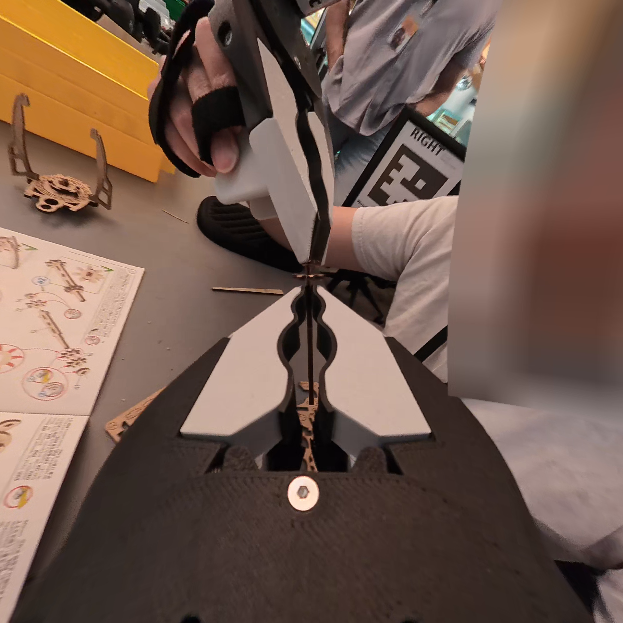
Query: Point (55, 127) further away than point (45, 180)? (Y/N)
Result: Y
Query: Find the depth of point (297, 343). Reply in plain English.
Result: From where the picture was taken, point (297, 343) is about 10.9 centimeters away.
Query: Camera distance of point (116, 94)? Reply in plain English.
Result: Relative to the camera, point (116, 94) sits at a depth of 29.6 centimeters.
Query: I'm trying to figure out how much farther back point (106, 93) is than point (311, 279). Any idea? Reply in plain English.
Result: The distance from the camera to point (106, 93) exceeds that to point (311, 279) by 15.5 centimeters.
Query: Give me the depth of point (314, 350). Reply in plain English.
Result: The depth of point (314, 350) is 34.2 centimeters.
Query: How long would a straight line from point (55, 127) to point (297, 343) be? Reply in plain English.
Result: The 3D distance between point (55, 127) and point (297, 343) comes to 42.8 centimeters.
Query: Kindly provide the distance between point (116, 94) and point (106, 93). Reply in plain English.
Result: distance from point (116, 94) to point (106, 93) is roughly 0.9 centimeters
